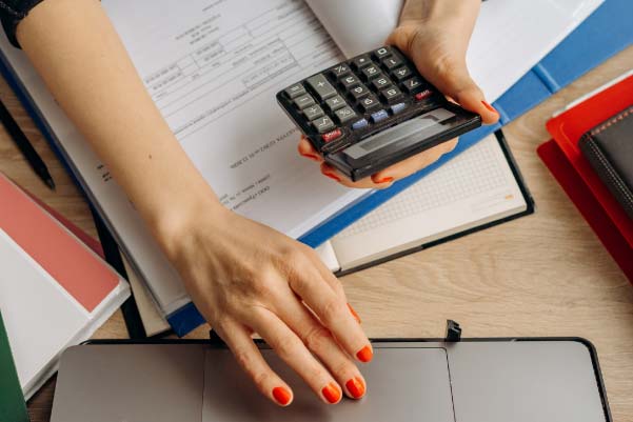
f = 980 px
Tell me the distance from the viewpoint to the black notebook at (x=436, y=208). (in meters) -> 0.698
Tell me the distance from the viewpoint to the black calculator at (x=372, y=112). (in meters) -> 0.647
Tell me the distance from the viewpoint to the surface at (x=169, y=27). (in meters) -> 0.717
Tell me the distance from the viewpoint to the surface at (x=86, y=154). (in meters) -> 0.684
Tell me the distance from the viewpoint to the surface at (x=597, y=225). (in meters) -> 0.699
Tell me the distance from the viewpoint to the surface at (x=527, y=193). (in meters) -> 0.705
